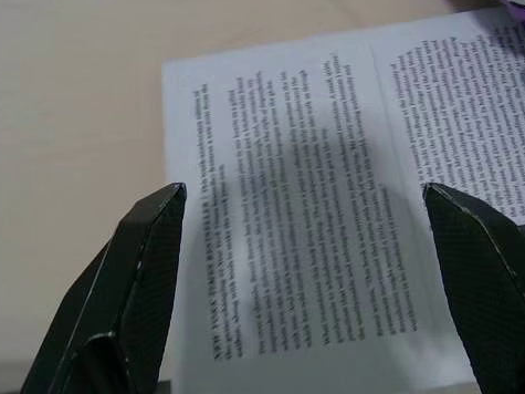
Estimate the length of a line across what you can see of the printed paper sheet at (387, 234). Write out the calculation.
Real size ≈ 13.6 cm
Endpoints: (356, 31), (412, 390)
Size in pixels = √((412 - 356)² + (390 - 31)²) = 363 px
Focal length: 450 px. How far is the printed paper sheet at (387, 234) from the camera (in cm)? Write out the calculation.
Depth = focal length · real size / size in pixels = 450 · 13.6 / 363 = 16.9 cm
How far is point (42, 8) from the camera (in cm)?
21.9
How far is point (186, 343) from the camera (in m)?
0.162
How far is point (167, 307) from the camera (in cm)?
8.9
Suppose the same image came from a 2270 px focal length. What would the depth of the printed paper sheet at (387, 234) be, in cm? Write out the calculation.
Depth = focal length · real size / size in pixels = 2270 · 13.6 / 363 = 85.0 cm
